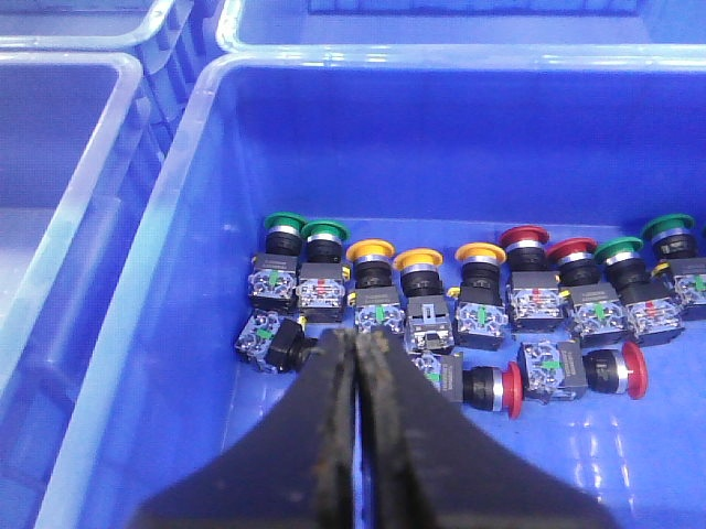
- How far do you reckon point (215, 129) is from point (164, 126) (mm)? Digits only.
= 90
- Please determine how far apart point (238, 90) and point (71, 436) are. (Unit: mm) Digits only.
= 230
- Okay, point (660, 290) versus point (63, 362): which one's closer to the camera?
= point (63, 362)
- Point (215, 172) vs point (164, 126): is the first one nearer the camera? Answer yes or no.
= yes
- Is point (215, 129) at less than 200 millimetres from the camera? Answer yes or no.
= no
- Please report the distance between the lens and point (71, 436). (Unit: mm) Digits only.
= 213
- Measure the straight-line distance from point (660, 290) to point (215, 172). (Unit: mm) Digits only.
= 319
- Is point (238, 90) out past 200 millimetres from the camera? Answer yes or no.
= yes
